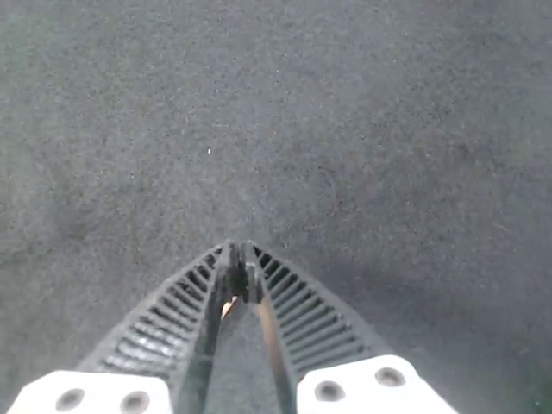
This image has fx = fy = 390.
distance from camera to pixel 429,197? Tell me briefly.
Around 14.4 centimeters.
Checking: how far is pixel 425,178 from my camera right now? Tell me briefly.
Depth: 14.5 centimeters.
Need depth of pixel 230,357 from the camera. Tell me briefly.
14.7 centimeters.
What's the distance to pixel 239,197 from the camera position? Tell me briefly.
15.6 centimeters from the camera.
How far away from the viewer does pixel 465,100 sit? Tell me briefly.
Roughly 14.7 centimeters.
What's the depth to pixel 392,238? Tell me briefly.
The depth is 14.4 centimeters.
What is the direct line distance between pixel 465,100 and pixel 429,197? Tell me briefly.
The distance is about 3.9 centimeters.
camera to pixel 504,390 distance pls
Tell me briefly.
Maybe 13.0 centimeters.
